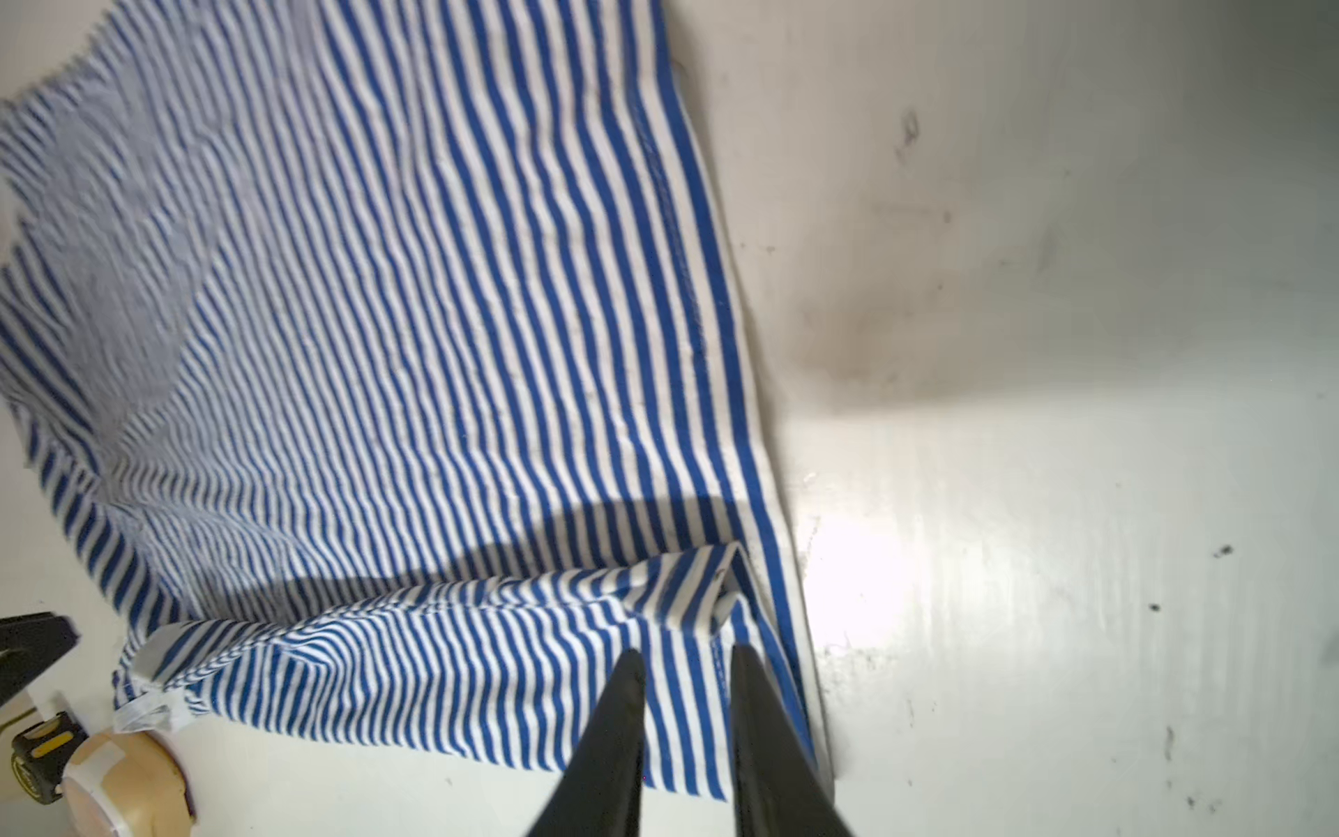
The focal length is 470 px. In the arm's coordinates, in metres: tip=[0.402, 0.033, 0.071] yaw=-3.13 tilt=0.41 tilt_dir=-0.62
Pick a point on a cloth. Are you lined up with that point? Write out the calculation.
Cloth: pixel (379, 385)
Where the gripper would land: (739, 535)
Error right in the image: about -0.150 m
Error up in the image: about 0.037 m
Image right, in the arm's axes = (cos(yaw), sin(yaw)) = (cos(-3.13), sin(-3.13)) = (-1.000, -0.012)
Image up, in the arm's axes = (-sin(yaw), cos(yaw)) = (0.012, -1.000)
Move = error right * image right + error up * image up = -0.150 * (-1.000, -0.012) + 0.037 * (0.012, -1.000) = (0.150, -0.035) m
Target = tip + move = (0.402, 0.033) + (0.150, -0.035) = (0.552, -0.002) m
Distance to move = sqrt(0.150^2 + (-0.035)^2) = 0.154 m
Lined up (within 0.02 m)? 0.154 >= 0.02, so no
